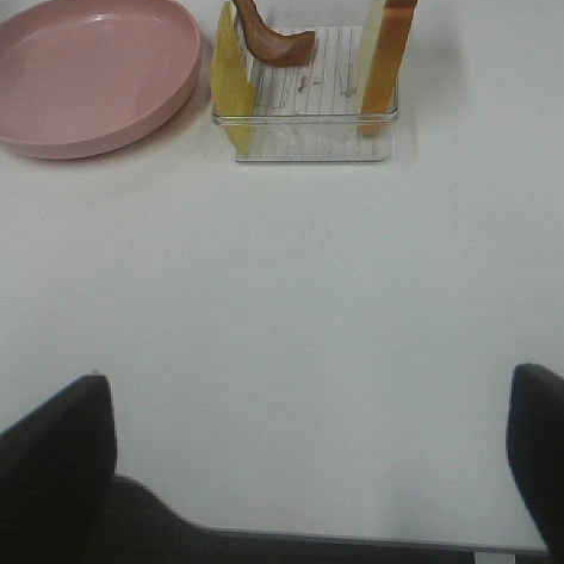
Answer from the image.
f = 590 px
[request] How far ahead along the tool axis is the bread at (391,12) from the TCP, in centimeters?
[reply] 30.1 centimeters
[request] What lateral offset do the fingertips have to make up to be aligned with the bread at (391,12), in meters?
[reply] Right: 0.060 meters
